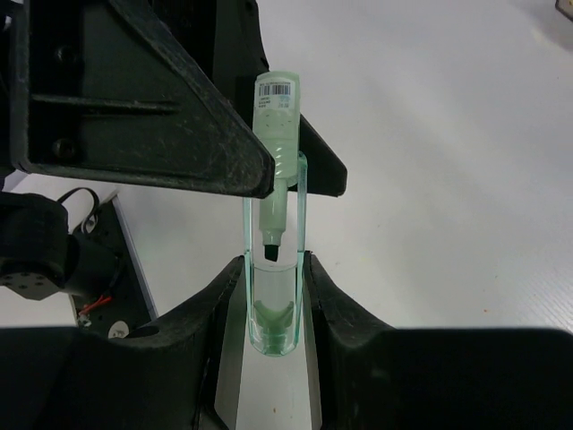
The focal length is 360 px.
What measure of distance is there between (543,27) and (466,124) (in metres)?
0.114

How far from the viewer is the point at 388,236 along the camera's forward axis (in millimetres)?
308

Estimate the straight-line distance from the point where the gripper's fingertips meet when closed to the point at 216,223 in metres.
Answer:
0.254

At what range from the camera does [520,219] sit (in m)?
0.269

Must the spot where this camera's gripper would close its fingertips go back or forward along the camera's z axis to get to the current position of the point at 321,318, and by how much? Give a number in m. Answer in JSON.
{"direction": "back", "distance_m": 0.066}

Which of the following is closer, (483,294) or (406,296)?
(483,294)

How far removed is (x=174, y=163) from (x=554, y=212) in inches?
11.04

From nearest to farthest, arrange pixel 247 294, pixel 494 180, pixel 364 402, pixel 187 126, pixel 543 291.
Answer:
pixel 364 402 < pixel 187 126 < pixel 247 294 < pixel 543 291 < pixel 494 180

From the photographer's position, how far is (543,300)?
9.65 inches

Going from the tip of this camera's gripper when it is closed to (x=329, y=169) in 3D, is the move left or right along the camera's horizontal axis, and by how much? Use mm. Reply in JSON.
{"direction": "right", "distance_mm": 23}

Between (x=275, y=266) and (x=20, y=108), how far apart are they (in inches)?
4.03

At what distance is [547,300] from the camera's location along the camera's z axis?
244 mm

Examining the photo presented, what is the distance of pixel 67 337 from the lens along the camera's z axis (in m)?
0.034

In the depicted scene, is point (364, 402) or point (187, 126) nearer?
point (364, 402)

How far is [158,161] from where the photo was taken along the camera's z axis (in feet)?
0.358

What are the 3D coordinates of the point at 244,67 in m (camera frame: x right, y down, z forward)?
(-0.021, -0.073, 0.171)

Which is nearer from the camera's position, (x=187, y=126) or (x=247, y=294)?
(x=187, y=126)

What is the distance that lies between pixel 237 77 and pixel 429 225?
204 mm

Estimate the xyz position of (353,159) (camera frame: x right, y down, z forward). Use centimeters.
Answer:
(6.4, -5.8, 34.9)

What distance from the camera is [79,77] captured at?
117 millimetres

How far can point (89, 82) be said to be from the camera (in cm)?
11.7

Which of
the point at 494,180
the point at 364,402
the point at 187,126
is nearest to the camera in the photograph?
the point at 364,402

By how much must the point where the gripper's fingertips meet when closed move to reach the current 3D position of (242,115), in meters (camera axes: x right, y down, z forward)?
(-0.018, -0.070, 0.027)

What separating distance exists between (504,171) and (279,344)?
247 mm

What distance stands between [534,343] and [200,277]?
36.4 cm

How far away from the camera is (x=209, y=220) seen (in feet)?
1.301

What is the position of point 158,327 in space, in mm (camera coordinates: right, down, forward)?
(-29, 24, 78)
